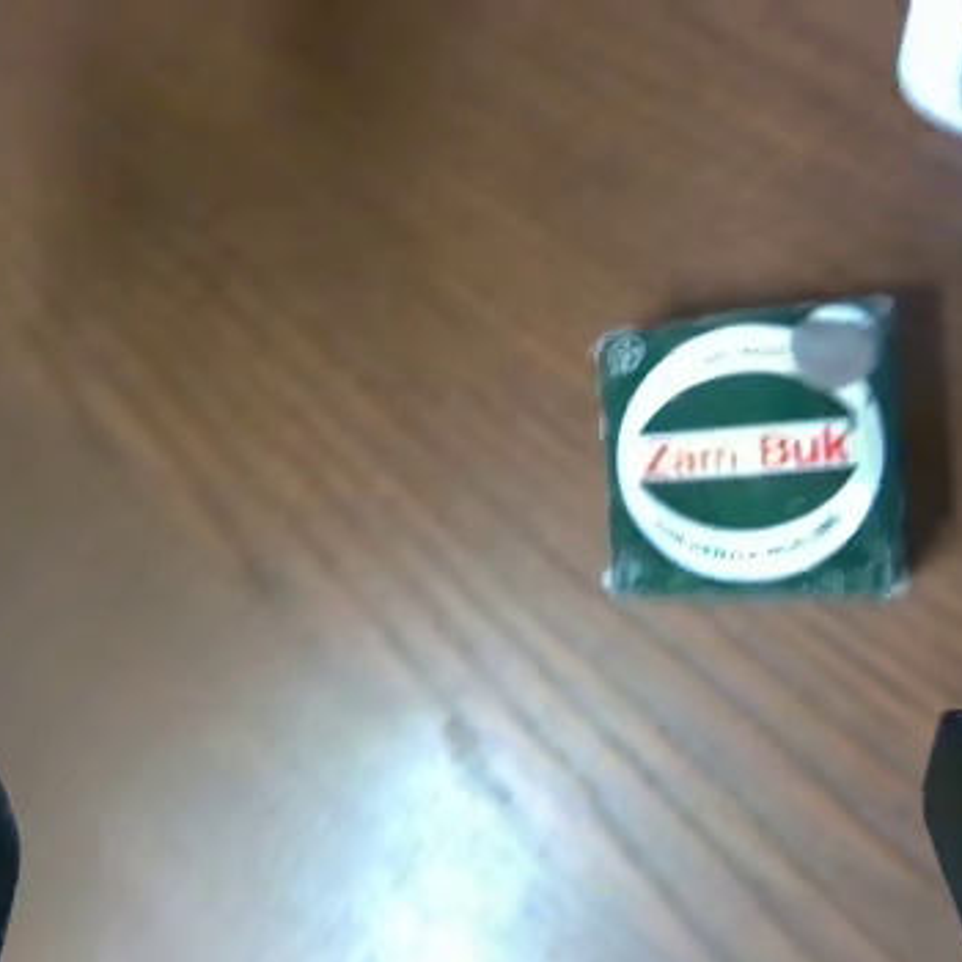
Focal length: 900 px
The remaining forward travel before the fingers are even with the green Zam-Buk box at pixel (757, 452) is 0.108 m.
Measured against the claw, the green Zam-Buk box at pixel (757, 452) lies right.
